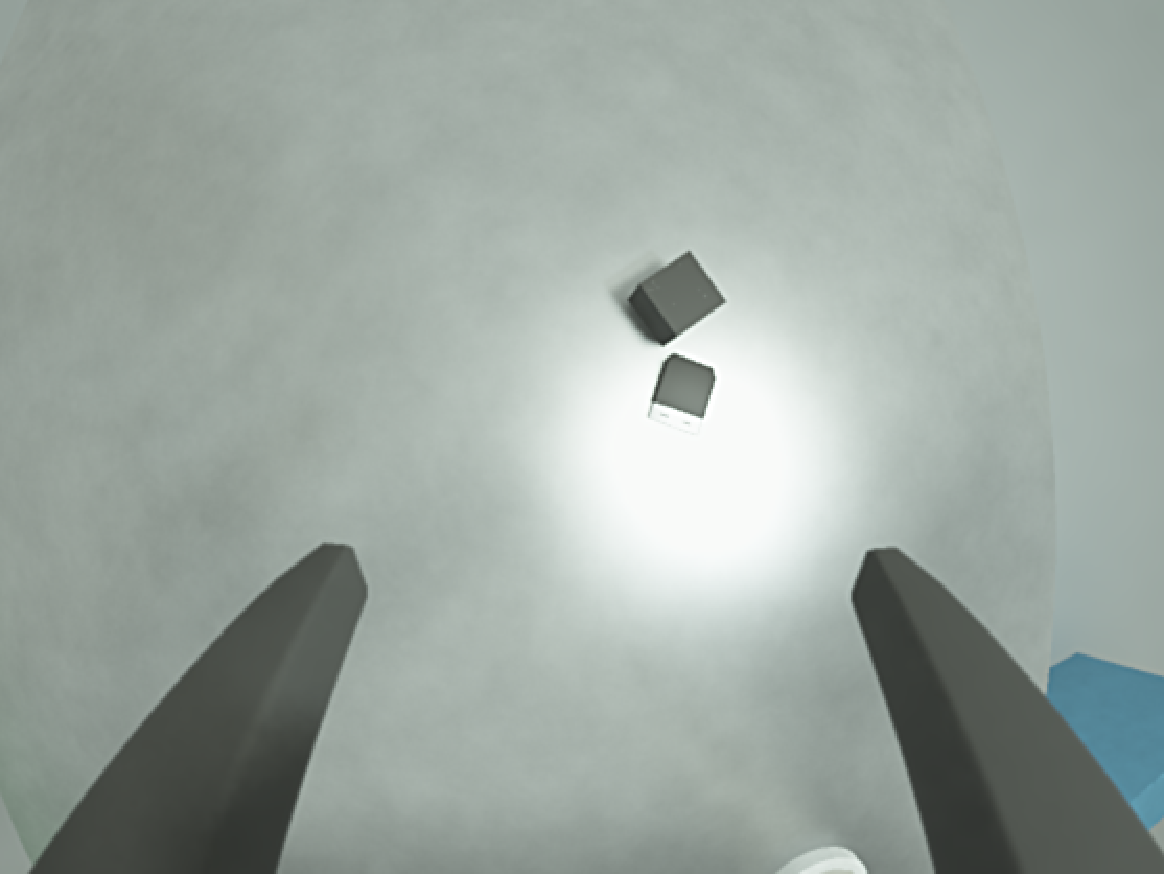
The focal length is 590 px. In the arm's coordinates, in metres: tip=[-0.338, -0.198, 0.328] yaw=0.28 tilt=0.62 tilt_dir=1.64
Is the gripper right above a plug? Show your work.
Plug: pixel (682, 394)
Going straight down, the gripper lands at: (544, 484)
Gap right in the image ≈ 0.083 m
Gap up in the image ≈ 0.055 m
Image right, in the arm's axes = (cos(yaw), sin(yaw)) = (cos(0.28), sin(0.28)) = (0.961, 0.276)
Image up, in the arm's axes = (-sin(yaw), cos(yaw)) = (-0.276, 0.961)
Move = gap right · image right + gap up · image up = 0.083 · (0.961, 0.276) + 0.055 · (-0.276, 0.961) = (0.065, 0.076) m
Target = tip + move = (-0.338, -0.198) + (0.065, 0.076) = (-0.273, -0.122) m
Length of the move = √(0.065² + 0.076²) = 0.100 m
Lined up (within 0.02 m)? 0.100 ≥ 0.02, so no
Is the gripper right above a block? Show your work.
Block: pixel (676, 297)
Going straight down, the gripper lands at: (544, 484)
Gap right in the image ≈ 0.071 m
Gap up in the image ≈ 0.107 m
Image right, in the arm's axes = (cos(yaw), sin(yaw)) = (cos(0.28), sin(0.28)) = (0.961, 0.276)
Image up, in the arm's axes = (-sin(yaw), cos(yaw)) = (-0.276, 0.961)
Move = gap right · image right + gap up · image up = 0.071 · (0.961, 0.276) + 0.107 · (-0.276, 0.961) = (0.039, 0.122) m
Target = tip + move = (-0.338, -0.198) + (0.039, 0.122) = (-0.299, -0.076) m
Length of the move = √(0.039² + 0.122²) = 0.128 m
Lined up (within 0.02 m)? 0.128 ≥ 0.02, so no
